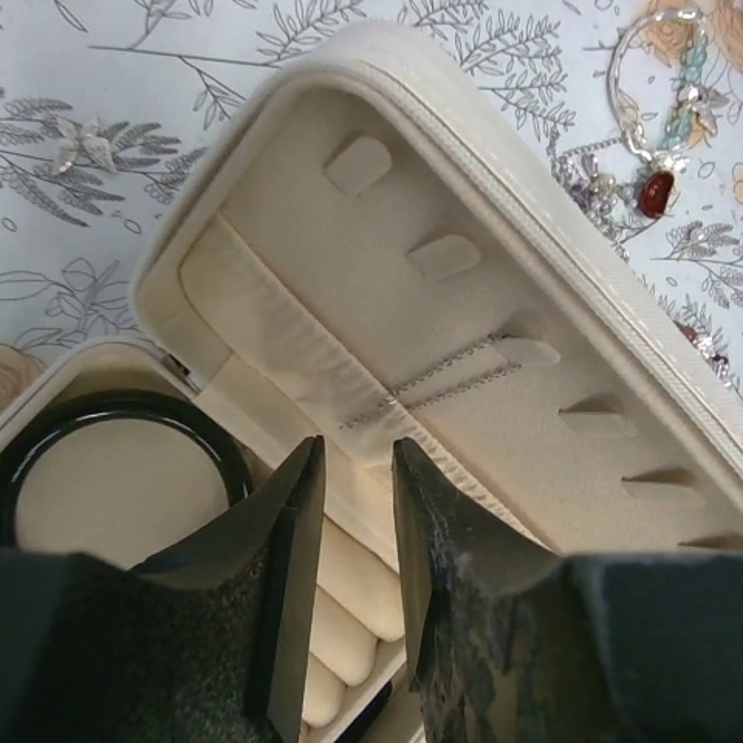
From the tips of the fingers, how far is it to the beige jewelry box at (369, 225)? Measure in cm. Reply in plain English. Straight-line range from the fingertips to the beige jewelry box: 5.8 cm.
